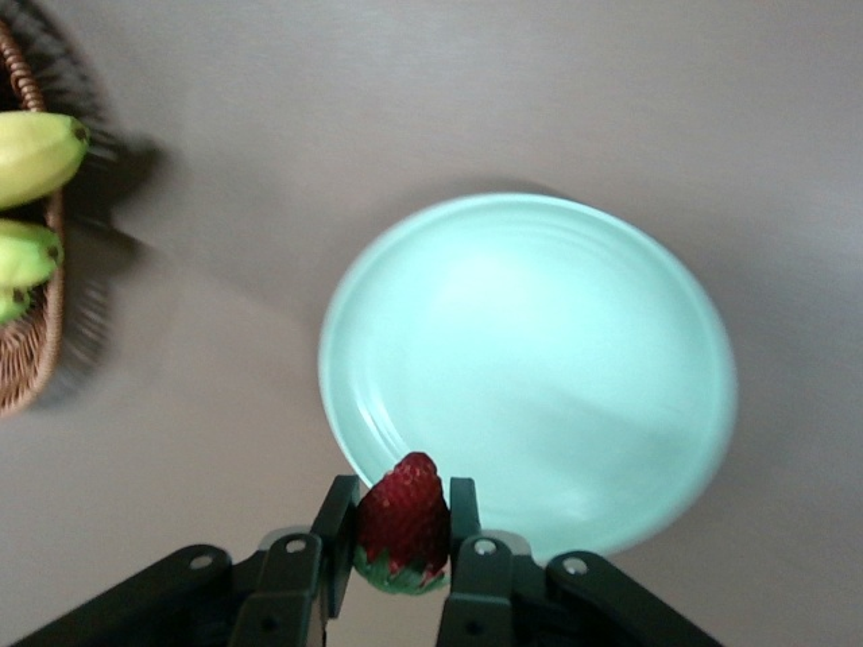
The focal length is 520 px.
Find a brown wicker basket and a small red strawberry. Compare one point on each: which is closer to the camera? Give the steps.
Brown wicker basket: at (28, 337), depth ≈ 33.3 cm
Small red strawberry: at (402, 515), depth ≈ 13.8 cm
Compare the depths: 13.8 < 33.3
Closer to the camera: small red strawberry
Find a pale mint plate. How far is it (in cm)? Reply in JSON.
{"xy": [519, 337], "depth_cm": 26.9}
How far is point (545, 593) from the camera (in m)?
0.109
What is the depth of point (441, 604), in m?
0.348
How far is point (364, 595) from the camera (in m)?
0.361
